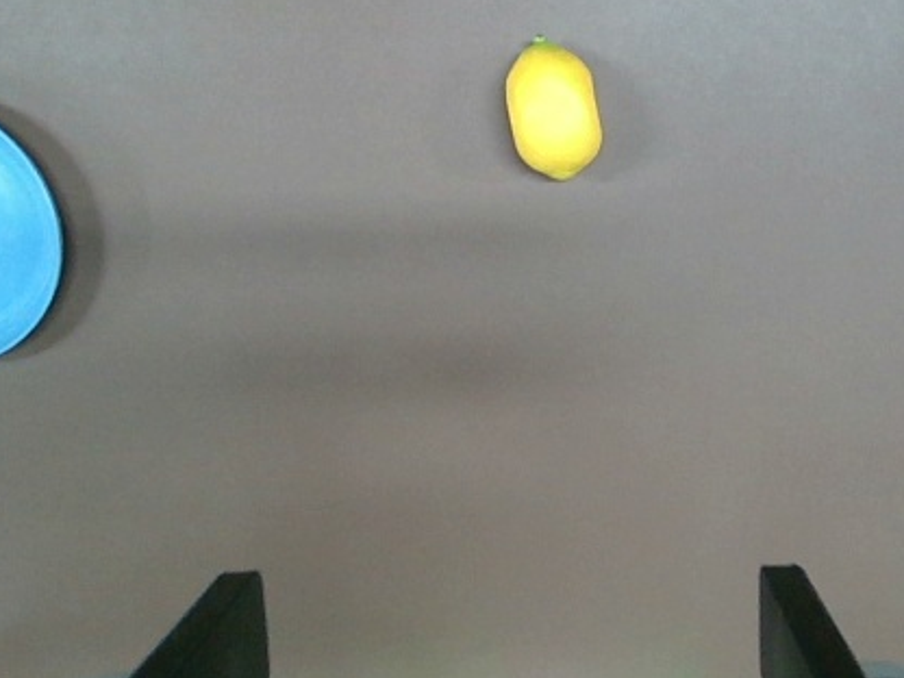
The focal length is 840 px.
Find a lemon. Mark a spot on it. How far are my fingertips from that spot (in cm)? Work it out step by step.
Where the fingertips would meet: pixel (515, 579), depth ≈ 16.4 cm
Lemon: pixel (553, 111), depth ≈ 52.2 cm
Ahead = object depth - fingertip depth = 52.2 - 16.4 = 35.8 cm
Right of the fingertips ≈ 0.0 cm
Down from the fingertips ≈ -16.0 cm
Total distance = √(ahead² + right² + down²) = √(35.8² + 0.0² + (-16.0)²) = 39.2 cm
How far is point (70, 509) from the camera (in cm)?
66.1
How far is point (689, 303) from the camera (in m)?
0.601
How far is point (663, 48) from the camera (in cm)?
56.4
